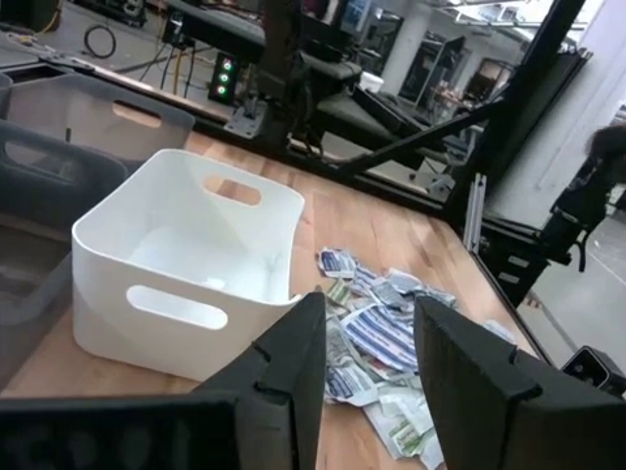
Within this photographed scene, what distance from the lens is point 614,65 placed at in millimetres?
3084

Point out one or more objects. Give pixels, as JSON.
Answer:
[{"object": "dish", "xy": [181, 266]}]

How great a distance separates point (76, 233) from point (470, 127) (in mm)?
741

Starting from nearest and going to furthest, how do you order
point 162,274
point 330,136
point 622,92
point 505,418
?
point 505,418
point 162,274
point 330,136
point 622,92

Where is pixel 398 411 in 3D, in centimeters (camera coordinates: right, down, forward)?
(6.5, 13.4, 31.5)

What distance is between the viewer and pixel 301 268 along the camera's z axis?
470mm

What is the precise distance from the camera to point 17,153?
1.182ft

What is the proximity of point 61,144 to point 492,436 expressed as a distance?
15.19 inches

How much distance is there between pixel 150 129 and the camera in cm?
53.6

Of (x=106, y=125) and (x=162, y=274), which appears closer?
(x=162, y=274)

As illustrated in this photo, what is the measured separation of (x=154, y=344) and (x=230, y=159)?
1.474ft

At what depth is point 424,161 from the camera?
929 millimetres

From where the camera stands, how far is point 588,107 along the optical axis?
3248 mm

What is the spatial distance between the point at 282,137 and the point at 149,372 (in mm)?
545

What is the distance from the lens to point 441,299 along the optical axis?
0.472 metres

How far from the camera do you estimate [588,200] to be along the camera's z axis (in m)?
0.810

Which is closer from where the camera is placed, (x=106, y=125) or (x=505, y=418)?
(x=505, y=418)

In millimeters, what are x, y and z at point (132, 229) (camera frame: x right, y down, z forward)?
(-144, -5, 346)
